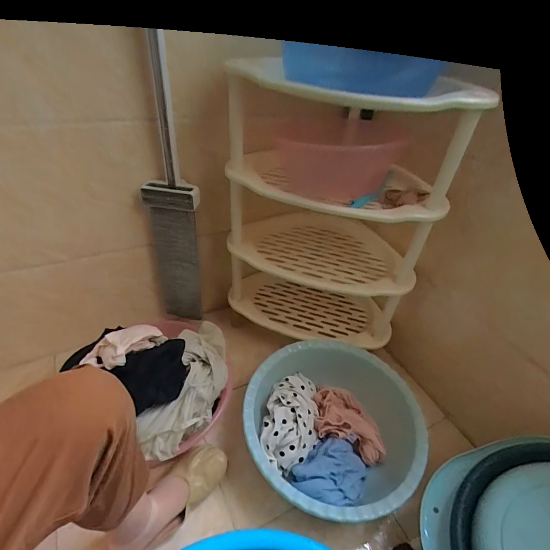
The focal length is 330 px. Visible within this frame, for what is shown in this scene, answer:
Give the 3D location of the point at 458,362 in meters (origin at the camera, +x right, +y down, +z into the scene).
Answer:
(0.466, 0.222, 0.847)

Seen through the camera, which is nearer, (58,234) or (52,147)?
(52,147)

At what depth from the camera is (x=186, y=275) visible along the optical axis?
0.905m

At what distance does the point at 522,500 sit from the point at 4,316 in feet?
3.569

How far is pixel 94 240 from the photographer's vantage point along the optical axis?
2.543ft

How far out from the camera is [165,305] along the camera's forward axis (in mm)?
945

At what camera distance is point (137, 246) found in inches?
33.31

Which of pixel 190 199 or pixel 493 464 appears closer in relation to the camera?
pixel 493 464

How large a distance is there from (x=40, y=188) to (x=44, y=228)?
3.47 inches

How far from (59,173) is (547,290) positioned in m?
1.001

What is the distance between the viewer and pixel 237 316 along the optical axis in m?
1.005

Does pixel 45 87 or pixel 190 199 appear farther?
pixel 190 199

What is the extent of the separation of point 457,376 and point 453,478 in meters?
0.319

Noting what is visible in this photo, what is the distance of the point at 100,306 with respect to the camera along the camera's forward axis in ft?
2.862

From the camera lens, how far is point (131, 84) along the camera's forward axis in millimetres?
485

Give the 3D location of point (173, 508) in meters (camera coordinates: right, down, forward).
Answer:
(-0.189, 0.436, 0.622)

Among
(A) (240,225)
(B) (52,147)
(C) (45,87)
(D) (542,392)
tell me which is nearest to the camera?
(C) (45,87)

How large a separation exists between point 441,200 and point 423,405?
578 mm

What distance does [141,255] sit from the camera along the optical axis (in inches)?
34.05

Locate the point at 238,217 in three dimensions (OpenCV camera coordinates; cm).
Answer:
(-10.1, -15.9, 92.7)

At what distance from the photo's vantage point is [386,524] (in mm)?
664

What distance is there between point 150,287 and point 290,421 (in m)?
0.509

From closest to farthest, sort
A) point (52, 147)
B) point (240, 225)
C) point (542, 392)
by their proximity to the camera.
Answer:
point (52, 147) < point (542, 392) < point (240, 225)
